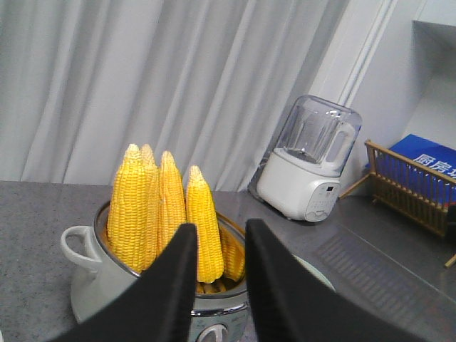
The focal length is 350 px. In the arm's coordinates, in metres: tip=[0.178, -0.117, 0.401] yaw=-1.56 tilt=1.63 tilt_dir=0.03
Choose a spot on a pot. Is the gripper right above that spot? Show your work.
Pot: pixel (102, 277)
Where the gripper would land: (203, 285)
Gap right in the image ~ -0.054 m
Gap up in the image ~ 0.236 m
Image right, in the arm's axes = (cos(yaw), sin(yaw)) = (cos(-1.56), sin(-1.56)) = (0.011, -1.000)
Image up, in the arm's axes = (-sin(yaw), cos(yaw)) = (1.000, 0.011)
Move = gap right * image right + gap up * image up = -0.054 * (0.011, -1.000) + 0.236 * (1.000, 0.011) = (0.235, 0.057) m
New position = tip + move = (0.178, -0.117) + (0.235, 0.057) = (0.413, -0.060) m
Distance to move = sqrt(0.235**2 + 0.057**2) = 0.242 m
Lined up (within 0.02 m)? 0.242 >= 0.02, so no
